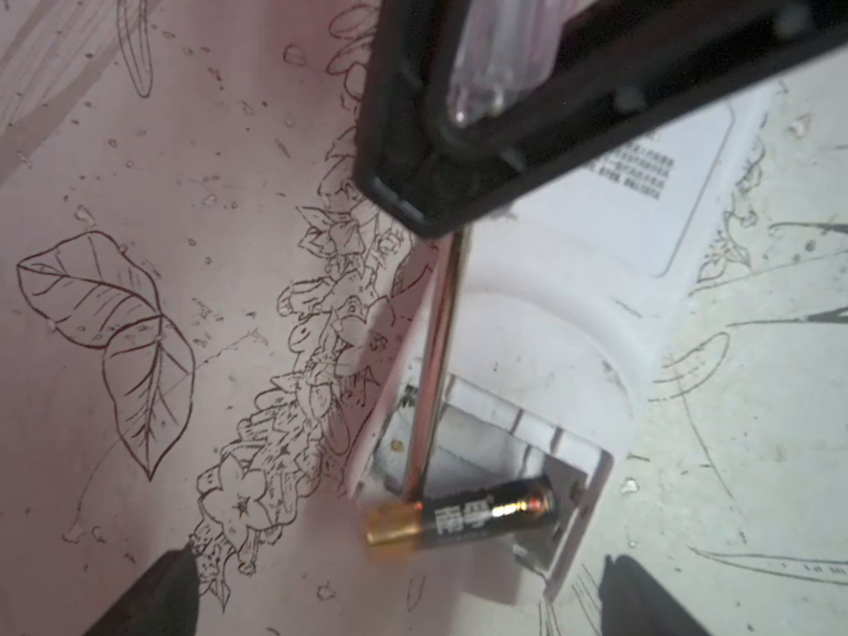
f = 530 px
- distance left right from fingers to the battery located at (x=463, y=517)? Give it in cm. Tell me briefly.
- That's 1.6 cm right.
- Does the TCP fall short of the battery located at (x=463, y=517) after 3.7 cm along its heading?
- No
